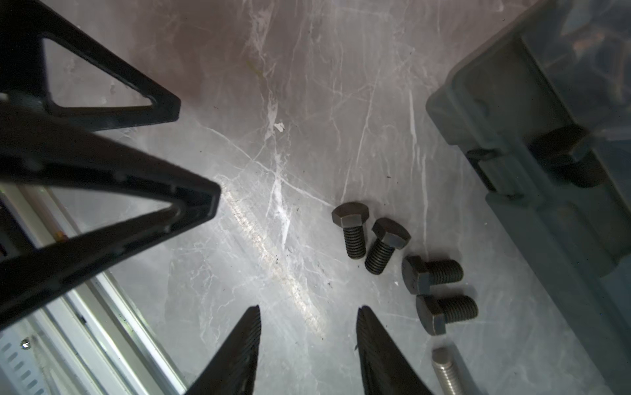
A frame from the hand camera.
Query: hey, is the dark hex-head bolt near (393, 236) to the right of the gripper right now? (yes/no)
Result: yes
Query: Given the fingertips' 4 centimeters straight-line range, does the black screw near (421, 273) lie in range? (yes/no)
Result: no
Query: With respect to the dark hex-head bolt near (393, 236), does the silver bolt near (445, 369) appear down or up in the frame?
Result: down
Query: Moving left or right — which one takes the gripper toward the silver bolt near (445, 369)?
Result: right
